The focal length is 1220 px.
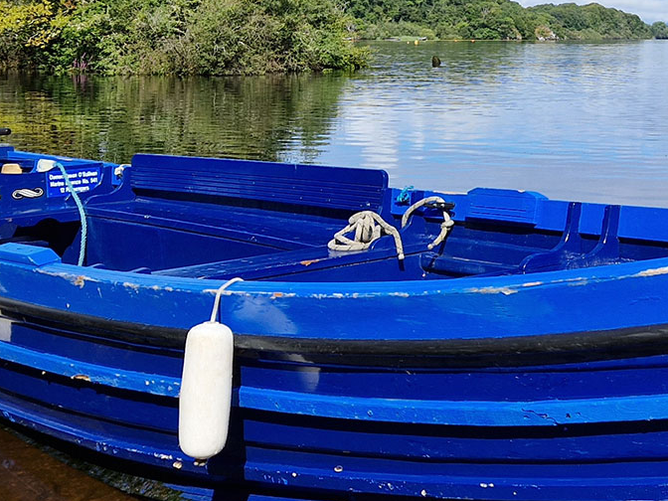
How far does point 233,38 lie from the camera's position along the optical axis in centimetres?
4448

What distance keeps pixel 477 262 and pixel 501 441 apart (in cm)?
240

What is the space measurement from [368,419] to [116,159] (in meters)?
16.3

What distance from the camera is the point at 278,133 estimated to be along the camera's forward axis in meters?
24.0

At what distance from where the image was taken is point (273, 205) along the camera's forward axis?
7.44m

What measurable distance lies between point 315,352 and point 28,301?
1.65m

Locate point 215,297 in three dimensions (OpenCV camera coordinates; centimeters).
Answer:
(-40, 16, 430)

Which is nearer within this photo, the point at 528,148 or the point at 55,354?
the point at 55,354

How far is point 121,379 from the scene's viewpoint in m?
4.85

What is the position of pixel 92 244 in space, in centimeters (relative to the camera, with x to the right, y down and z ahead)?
(-147, -4, 792)

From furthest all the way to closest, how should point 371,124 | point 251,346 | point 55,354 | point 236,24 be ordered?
1. point 236,24
2. point 371,124
3. point 55,354
4. point 251,346

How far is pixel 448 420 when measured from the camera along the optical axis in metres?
3.85

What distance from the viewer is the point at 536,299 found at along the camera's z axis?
3.47 meters

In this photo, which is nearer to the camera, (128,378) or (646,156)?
(128,378)

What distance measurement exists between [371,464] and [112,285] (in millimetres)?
1220

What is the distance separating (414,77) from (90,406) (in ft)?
131

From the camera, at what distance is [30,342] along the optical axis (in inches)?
215

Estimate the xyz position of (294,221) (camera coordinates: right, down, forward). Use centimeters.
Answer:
(-22, -17, 722)

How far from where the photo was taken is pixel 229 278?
4.91 m

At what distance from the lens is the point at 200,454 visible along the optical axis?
13.8ft

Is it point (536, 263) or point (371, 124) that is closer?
point (536, 263)

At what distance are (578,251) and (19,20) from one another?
46.7 m

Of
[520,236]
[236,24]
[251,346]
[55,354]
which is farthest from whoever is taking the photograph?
[236,24]
